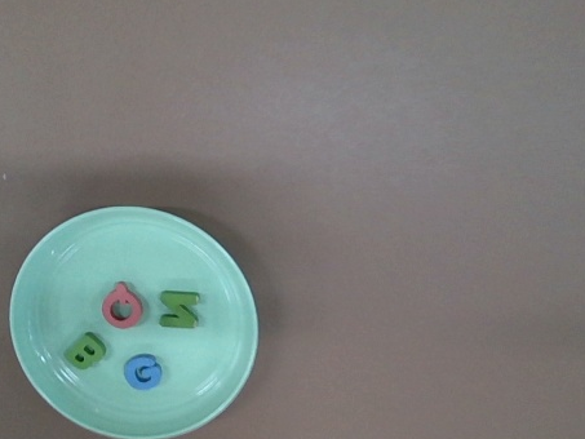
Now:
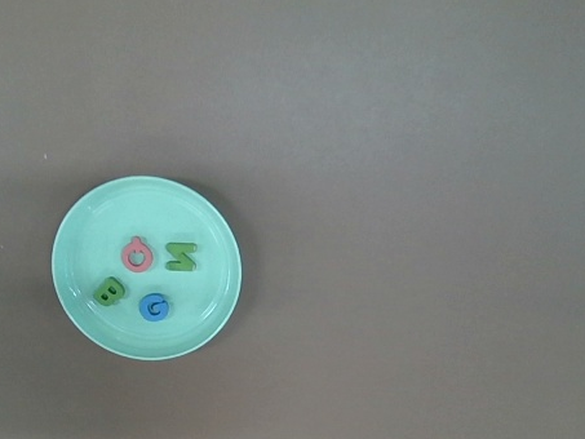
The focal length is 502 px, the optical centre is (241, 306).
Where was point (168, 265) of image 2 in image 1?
[162, 319]
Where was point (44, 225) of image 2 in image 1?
[2, 266]
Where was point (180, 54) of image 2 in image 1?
[179, 45]
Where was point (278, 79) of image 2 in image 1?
[310, 78]
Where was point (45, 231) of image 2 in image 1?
[4, 274]
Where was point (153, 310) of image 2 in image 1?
[141, 375]
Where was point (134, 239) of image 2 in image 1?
[119, 286]
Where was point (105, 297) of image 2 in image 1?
[80, 358]
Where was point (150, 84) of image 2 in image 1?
[139, 84]
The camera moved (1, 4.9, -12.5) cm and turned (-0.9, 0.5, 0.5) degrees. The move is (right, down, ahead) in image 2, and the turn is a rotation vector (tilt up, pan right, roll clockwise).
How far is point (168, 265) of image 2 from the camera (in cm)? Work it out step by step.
In image 1: (162, 319)
Lens distortion: small
With the camera's turn undone = (162, 319) rotated by (0.9, -0.5, -0.5) degrees = (158, 312)
Shift in y = 312 - 265 = 47 px
Pixels from centre = 312 - 306 = 6 px
Depth = (focal length * move down - pixels from centre * move ahead) / shift = (502 * 4.9 - 6 * (-12.5)) / 47 = (2459.8 - (-75)) / 47 = 2534.8 / 47 = 53.9 cm
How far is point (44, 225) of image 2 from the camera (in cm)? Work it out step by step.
In image 1: (2, 266)
Lens distortion: small
With the camera's turn undone = (2, 266) rotated by (0.9, -0.5, -0.5) degrees = (-4, 260)
Shift in x = -4 - 44 = -48 px
Pixels from centre = -4 - 241 = -245 px
Depth = (focal length * move right - pixels from centre * move ahead) / shift = (502 * 1 - (-245) * (-12.5)) / (-48) = (502 - 3062.5) / (-48) = -2560.5 / (-48) = 53.3 cm
